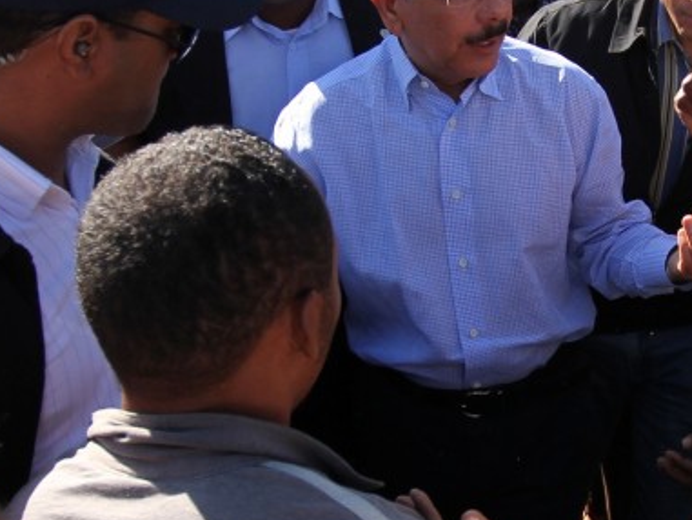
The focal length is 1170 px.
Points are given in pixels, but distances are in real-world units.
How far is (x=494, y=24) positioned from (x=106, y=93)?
120 cm

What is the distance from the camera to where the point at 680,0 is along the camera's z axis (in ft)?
11.9

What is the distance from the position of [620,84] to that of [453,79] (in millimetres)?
828

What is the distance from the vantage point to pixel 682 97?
3032 millimetres

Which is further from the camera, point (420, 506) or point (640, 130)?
point (640, 130)

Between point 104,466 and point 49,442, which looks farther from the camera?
point 49,442

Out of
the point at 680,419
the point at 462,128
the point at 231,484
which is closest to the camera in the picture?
the point at 231,484

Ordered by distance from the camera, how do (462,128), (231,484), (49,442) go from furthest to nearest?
(462,128) → (49,442) → (231,484)

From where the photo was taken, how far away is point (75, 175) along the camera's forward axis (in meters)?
2.31

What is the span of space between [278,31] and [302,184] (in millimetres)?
1976

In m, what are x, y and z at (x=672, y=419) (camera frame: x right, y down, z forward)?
(0.98, 0.47, 3.56)

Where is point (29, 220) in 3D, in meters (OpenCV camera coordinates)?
(-0.57, -0.07, 2.10)

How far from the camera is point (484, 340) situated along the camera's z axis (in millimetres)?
2967

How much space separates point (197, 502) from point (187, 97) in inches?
84.7

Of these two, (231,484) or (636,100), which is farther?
(636,100)

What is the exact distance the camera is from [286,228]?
1668 millimetres

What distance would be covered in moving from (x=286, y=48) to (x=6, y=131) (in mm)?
1624

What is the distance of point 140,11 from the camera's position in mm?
2147

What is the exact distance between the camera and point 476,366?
9.75 feet

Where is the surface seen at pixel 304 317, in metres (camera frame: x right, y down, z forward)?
(-0.06, 0.08, 1.72)

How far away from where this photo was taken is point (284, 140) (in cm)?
310

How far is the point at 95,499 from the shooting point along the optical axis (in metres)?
1.61

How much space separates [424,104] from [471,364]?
679 millimetres
